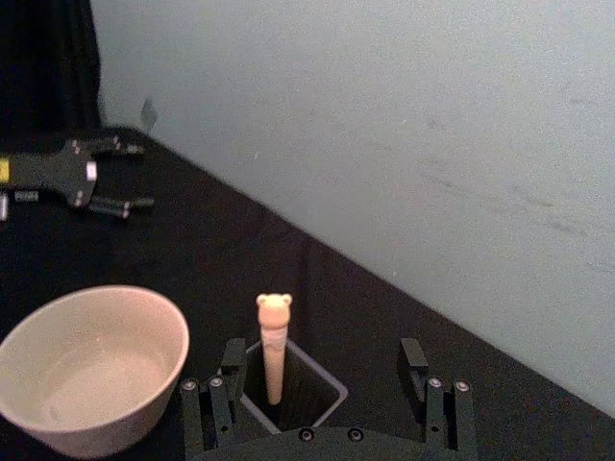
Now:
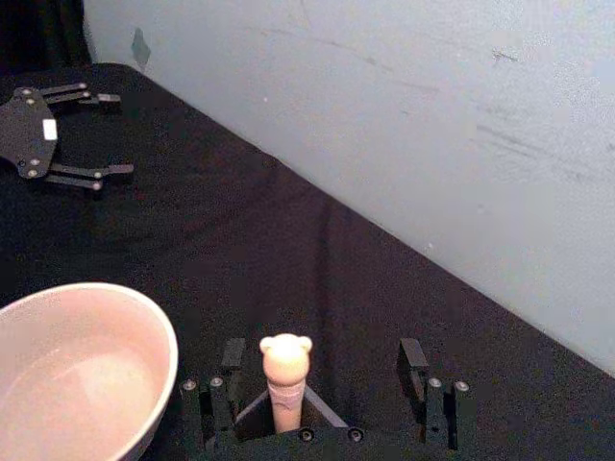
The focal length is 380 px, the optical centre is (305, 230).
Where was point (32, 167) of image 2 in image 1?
[77, 198]
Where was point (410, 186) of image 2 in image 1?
[375, 224]
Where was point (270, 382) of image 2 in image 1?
[264, 327]
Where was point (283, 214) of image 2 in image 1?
[270, 249]
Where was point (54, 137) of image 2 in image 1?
[94, 178]
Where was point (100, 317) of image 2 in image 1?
[124, 317]
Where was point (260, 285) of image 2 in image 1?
[251, 303]
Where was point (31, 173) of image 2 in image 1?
[77, 203]
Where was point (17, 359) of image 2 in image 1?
[59, 347]
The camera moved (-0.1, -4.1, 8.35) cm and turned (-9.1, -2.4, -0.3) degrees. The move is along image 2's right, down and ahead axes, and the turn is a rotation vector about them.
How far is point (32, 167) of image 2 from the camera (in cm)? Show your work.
In image 1: (77, 198)
Lens distortion: small
Without the rotation = (77, 198) rotated by (9.1, 2.4, 0.3) degrees = (93, 136)
Parallax in x = 93 - 32 = 61 px
Pixels from centre = 93 - 305 = -212 px
Depth = (focal length × move right - pixels from centre × move ahead) / parallax = (380 × (-0.1) - (-212) × 8.35) / 61 = (-38 - (-1770.2)) / 61 = 1732.2 / 61 = 28.4 cm
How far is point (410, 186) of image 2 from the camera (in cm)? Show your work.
In image 1: (375, 224)
Lens distortion: small
Without the rotation = (375, 224) rotated by (9.1, 2.4, 0.3) degrees = (393, 163)
Parallax in y = 163 - 186 = -23 px
Pixels from centre = 163 - 230 = -67 px
Depth = (focal length × move down - pixels from centre × move ahead) / parallax = (380 × (-4.1) - (-67) × 8.35) / (-23) = (-1558 - (-559.45)) / (-23) = -998.55 / (-23) = 43.4 cm
